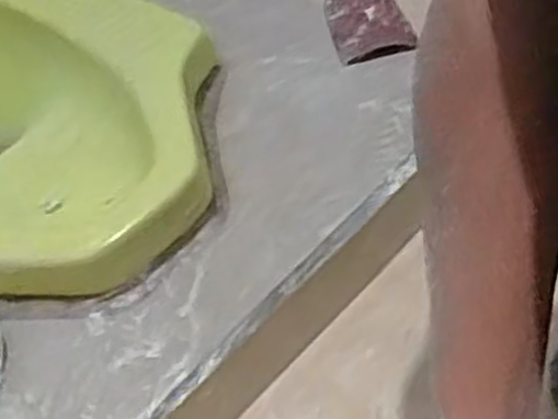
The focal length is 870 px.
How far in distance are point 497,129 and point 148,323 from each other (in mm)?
337

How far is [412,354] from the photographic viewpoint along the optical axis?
2.193ft

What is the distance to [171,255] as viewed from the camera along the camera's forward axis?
2.233ft

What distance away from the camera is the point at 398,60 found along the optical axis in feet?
2.61

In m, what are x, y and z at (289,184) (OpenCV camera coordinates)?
(0.009, -0.020, 0.715)

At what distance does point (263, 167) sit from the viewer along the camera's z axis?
0.73 metres

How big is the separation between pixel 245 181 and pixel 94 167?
0.436 ft

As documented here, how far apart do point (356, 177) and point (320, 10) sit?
0.23 meters

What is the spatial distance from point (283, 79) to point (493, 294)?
44.1 centimetres

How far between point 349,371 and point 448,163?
0.30 m

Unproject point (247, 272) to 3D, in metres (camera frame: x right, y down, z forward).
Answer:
(-0.024, 0.048, 0.658)

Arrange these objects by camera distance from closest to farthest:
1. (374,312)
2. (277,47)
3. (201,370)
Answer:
(201,370) < (374,312) < (277,47)

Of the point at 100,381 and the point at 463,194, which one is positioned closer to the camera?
the point at 463,194

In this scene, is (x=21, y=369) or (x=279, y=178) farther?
(x=279, y=178)

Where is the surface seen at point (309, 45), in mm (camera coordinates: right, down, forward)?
(30, -156, 841)

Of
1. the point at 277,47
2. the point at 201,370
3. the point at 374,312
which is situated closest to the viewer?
the point at 201,370

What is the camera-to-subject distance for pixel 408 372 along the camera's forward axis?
660 millimetres

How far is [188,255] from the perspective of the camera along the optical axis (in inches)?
26.75

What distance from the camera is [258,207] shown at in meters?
0.70

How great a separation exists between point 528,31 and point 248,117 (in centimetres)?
41.3

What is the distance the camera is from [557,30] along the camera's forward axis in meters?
0.40

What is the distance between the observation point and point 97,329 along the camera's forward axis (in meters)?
0.65

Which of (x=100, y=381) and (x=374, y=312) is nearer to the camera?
(x=100, y=381)
